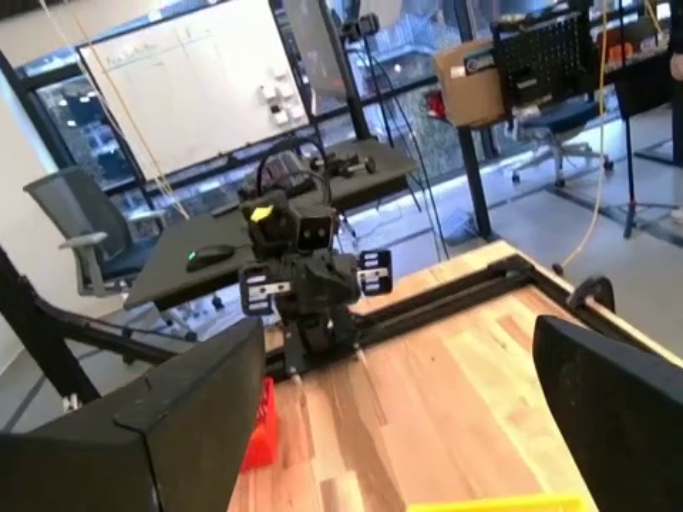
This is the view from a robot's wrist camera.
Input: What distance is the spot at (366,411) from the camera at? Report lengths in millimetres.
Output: 626 millimetres
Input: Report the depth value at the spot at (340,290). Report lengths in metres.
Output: 0.496 metres
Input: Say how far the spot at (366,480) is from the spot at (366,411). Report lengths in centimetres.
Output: 10.8 centimetres
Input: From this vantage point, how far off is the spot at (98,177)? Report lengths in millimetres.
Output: 3397 millimetres
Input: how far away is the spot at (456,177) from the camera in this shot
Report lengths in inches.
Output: 145.4 inches
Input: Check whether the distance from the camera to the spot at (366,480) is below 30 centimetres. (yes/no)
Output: no
